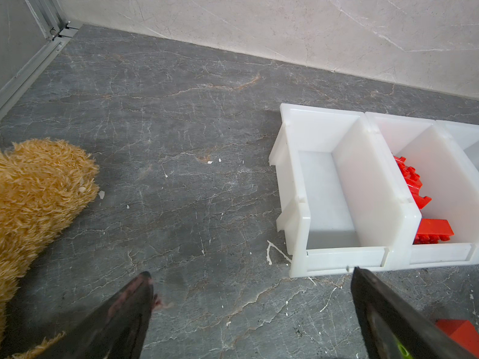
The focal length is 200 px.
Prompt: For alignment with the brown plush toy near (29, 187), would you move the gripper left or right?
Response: Left.

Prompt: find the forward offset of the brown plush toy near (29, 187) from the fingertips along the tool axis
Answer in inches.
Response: Around 2.6 in.

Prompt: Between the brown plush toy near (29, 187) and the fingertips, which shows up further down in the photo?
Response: The fingertips.

